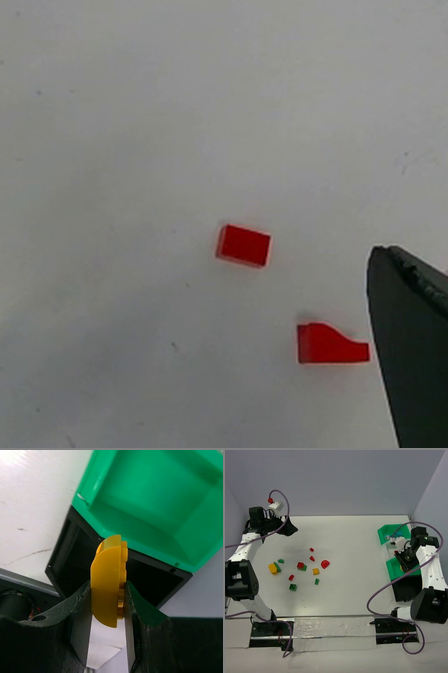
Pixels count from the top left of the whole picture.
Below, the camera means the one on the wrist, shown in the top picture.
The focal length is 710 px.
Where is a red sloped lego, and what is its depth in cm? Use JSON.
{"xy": [331, 342], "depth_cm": 34.8}
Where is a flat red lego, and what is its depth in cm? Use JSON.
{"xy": [244, 243], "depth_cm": 35.4}
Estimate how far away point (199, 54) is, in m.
0.385
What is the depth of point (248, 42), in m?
0.395
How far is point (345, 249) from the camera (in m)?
0.377
